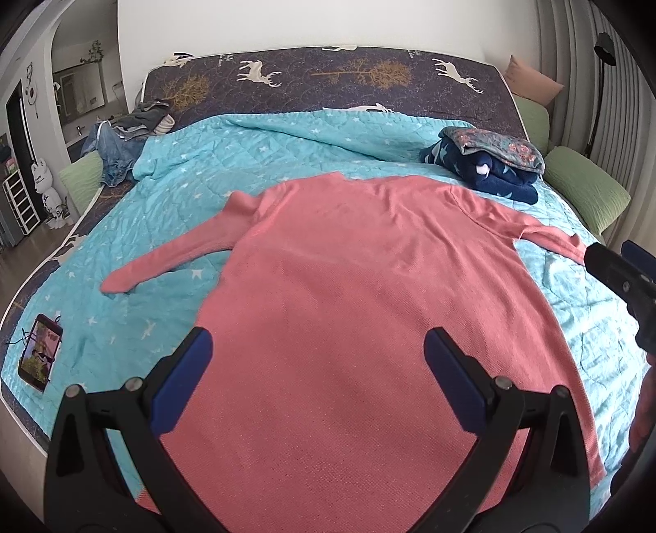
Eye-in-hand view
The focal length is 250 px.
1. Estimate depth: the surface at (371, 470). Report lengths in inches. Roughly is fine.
It's roughly 5 inches from the lens.
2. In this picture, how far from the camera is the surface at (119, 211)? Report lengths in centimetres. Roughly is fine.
The camera is 65 centimetres from the surface at (119, 211).
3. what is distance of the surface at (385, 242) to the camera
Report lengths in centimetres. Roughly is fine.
Depth: 29 centimetres.
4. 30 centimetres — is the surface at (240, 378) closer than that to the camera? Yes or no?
Yes.
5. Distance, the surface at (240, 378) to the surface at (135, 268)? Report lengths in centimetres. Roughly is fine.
I'd say 39 centimetres.
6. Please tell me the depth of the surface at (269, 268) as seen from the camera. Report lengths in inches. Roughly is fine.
10 inches from the camera.
